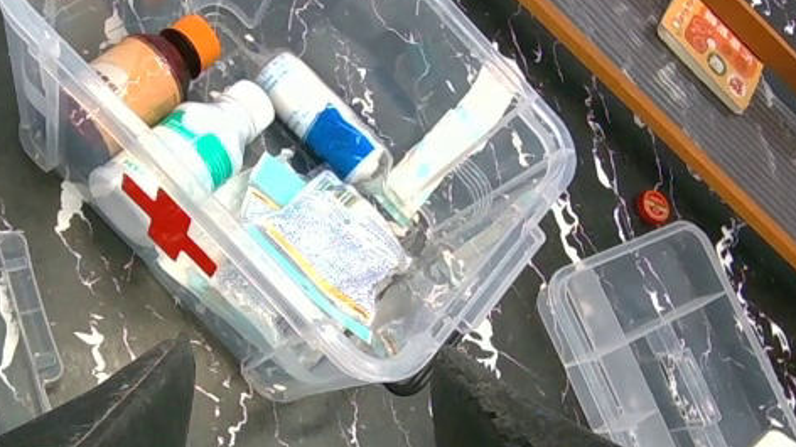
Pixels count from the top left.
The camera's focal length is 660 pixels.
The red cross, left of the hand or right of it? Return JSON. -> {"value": "left"}
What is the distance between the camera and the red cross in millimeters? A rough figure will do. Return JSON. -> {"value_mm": 285}
